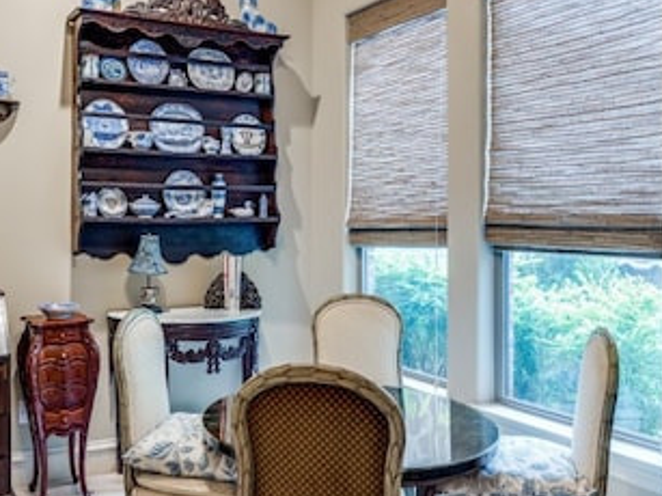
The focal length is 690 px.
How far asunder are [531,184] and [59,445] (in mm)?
2701

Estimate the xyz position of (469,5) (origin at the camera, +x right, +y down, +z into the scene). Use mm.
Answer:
(622, -1135, 3313)

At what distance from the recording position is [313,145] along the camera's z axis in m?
4.43

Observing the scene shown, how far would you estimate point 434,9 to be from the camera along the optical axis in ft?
11.6

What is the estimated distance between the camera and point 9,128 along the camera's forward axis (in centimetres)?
339

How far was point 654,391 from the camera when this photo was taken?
9.08 ft

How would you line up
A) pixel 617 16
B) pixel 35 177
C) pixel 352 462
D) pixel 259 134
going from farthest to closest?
pixel 259 134
pixel 35 177
pixel 617 16
pixel 352 462

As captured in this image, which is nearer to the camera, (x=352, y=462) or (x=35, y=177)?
(x=352, y=462)

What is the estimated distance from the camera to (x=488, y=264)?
3313 millimetres

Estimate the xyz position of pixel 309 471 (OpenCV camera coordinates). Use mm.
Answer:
(-62, 539, 1722)

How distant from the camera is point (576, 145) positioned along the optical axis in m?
2.91

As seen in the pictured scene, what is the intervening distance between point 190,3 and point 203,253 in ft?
4.78

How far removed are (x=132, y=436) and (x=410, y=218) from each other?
6.26 feet

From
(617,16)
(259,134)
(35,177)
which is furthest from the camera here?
(259,134)

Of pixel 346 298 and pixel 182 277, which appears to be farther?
pixel 182 277

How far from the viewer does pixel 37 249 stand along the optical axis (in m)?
3.50

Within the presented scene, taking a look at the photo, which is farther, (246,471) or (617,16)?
(617,16)

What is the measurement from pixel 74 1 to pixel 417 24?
73.2 inches

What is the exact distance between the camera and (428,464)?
6.55 feet

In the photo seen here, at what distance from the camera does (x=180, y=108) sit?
389 centimetres

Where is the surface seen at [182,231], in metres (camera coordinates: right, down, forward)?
(-0.88, -0.10, 3.95)

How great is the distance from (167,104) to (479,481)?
261 cm

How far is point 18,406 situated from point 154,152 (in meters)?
1.54
